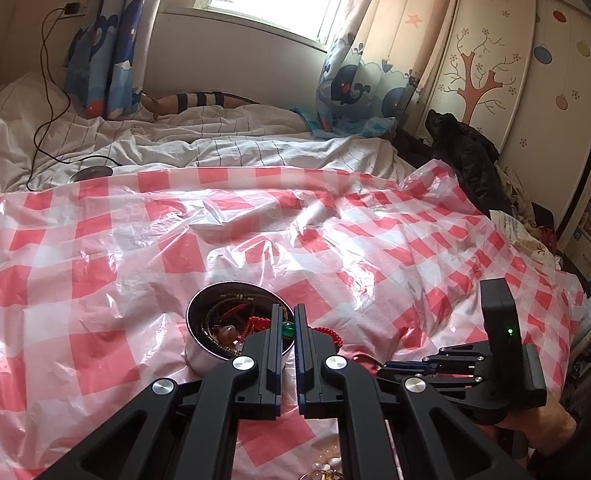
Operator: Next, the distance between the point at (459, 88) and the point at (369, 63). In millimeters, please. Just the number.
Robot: 772
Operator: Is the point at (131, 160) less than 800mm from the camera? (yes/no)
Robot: yes
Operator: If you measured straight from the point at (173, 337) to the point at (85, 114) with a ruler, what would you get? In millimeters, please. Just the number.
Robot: 669
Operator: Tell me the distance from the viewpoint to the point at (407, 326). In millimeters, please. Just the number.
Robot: 294
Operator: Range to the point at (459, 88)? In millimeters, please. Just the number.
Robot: 1258
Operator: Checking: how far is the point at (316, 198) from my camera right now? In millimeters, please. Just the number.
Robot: 540
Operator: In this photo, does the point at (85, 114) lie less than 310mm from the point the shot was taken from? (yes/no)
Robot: no
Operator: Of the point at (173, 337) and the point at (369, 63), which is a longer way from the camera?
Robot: point at (369, 63)
